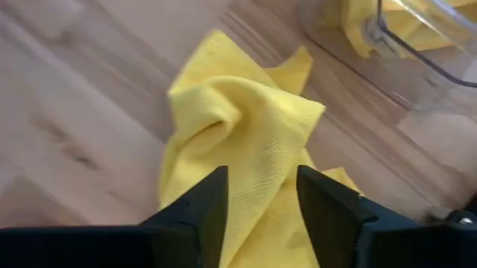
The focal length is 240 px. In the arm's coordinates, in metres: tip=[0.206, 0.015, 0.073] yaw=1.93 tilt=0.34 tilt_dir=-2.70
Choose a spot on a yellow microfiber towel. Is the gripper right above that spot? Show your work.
Yellow microfiber towel: pixel (246, 120)
Spot straight below the gripper: (262, 165)
Error right in the image ≈ -0.009 m
Error up in the image ≈ 0.026 m
Image right, in the arm's axes = (cos(yaw), sin(yaw)) = (cos(1.93), sin(1.93)) = (-0.352, 0.936)
Image up, in the arm's axes = (-sin(yaw), cos(yaw)) = (-0.936, -0.352)
Move = error right * image right + error up * image up = -0.009 * (-0.352, 0.936) + 0.026 * (-0.936, -0.352) = (-0.021, -0.018) m
New position = tip + move = (0.206, 0.015) + (-0.021, -0.018) = (0.185, -0.003) m
Length of the move = sqrt((-0.021)^2 + (-0.018)^2) = 0.028 m
Lined up (within 0.02 m)? 0.028 >= 0.02, so no
